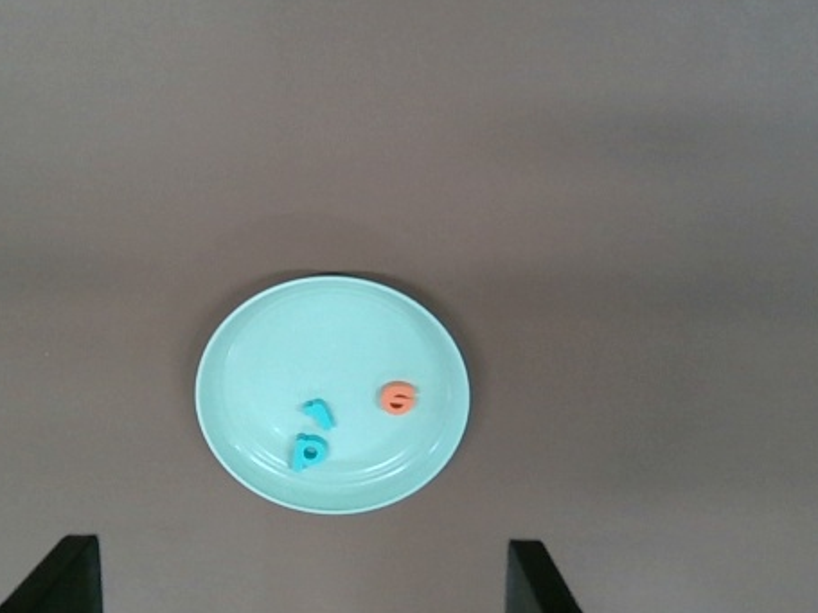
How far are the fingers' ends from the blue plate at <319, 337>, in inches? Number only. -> 13.6
